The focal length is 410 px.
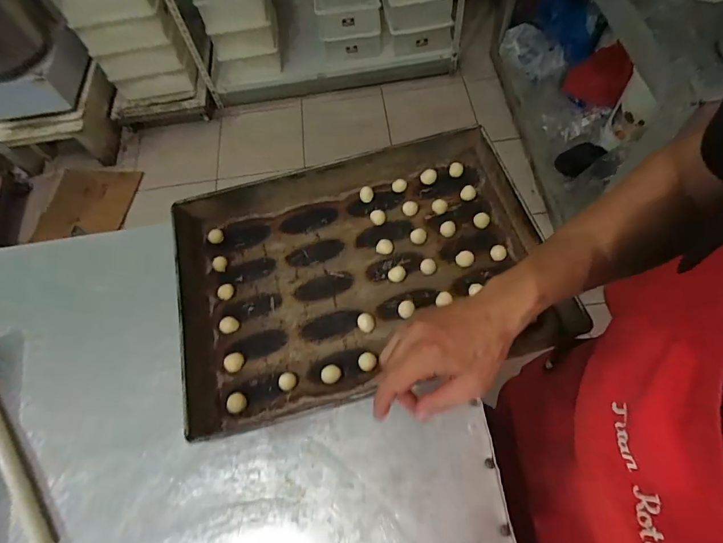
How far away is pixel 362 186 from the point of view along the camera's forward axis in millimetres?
689

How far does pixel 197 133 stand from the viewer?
72.07 inches

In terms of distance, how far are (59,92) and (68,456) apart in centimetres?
174.1

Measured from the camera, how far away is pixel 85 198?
1687mm

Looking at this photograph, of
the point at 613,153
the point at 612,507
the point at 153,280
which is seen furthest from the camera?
the point at 613,153

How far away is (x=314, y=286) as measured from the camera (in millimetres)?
617

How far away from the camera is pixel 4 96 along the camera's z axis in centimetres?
164.3

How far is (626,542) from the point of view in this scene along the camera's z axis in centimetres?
29.2

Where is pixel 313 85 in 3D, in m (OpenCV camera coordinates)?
(-0.224, -0.866, 1.918)

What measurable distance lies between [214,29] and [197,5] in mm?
102

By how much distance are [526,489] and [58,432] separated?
2.222 ft

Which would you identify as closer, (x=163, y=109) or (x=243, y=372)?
(x=243, y=372)

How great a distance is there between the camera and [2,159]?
71.72 inches

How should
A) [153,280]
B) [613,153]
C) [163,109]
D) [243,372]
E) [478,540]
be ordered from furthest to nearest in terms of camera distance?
[163,109]
[613,153]
[153,280]
[243,372]
[478,540]

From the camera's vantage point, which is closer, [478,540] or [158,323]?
[478,540]

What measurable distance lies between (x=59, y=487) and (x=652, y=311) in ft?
2.211

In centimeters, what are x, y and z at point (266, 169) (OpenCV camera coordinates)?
(-42.5, -45.5, 184.6)

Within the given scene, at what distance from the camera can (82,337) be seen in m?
0.611

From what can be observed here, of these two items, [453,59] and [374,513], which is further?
[453,59]

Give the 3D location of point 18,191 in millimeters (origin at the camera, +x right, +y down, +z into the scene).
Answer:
(-1616, -377, 1944)

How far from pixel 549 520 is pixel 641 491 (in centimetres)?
34.4

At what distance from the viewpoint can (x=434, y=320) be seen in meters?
0.380

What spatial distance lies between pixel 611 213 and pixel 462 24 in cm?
186.6
